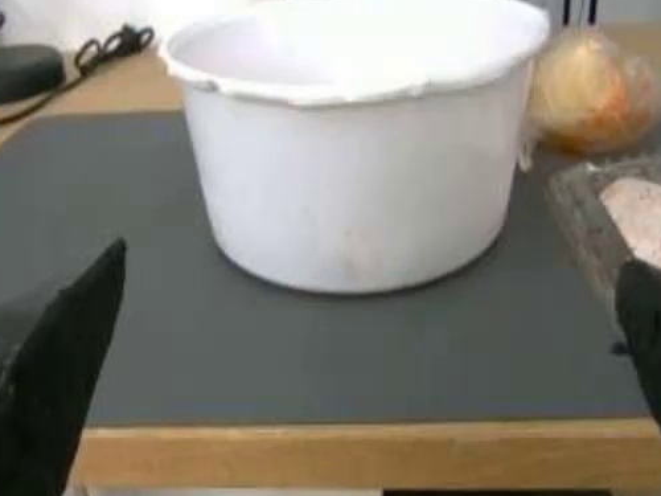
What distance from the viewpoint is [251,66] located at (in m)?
0.447

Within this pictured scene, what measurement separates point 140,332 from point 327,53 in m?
0.228

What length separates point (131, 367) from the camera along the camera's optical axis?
290 millimetres

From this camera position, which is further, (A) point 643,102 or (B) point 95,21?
(B) point 95,21

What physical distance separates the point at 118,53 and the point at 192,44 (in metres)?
0.462

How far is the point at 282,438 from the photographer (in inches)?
9.96

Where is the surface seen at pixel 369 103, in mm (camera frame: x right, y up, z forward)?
(16, 46, 275)

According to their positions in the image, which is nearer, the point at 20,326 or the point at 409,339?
the point at 20,326

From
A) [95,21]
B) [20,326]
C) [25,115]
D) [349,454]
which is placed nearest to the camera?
[20,326]

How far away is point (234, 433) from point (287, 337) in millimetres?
57

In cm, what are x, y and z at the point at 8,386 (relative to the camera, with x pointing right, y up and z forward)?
(-4.2, -1.4, 8.3)

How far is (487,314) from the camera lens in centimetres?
31.4

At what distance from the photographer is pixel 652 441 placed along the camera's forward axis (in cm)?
24.4

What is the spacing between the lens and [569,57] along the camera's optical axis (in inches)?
19.03

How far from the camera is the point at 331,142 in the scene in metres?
0.283

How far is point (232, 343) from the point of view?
0.989ft

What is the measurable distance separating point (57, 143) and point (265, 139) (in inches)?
12.76

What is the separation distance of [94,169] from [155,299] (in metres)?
0.194

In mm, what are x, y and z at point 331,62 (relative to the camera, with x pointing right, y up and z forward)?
(0, 101, 472)

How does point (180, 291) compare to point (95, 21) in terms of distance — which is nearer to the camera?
point (180, 291)

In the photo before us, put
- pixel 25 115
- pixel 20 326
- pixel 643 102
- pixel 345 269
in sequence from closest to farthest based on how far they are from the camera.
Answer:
pixel 20 326 < pixel 345 269 < pixel 643 102 < pixel 25 115

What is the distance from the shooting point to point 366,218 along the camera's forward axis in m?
0.301

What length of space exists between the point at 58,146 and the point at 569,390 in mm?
445
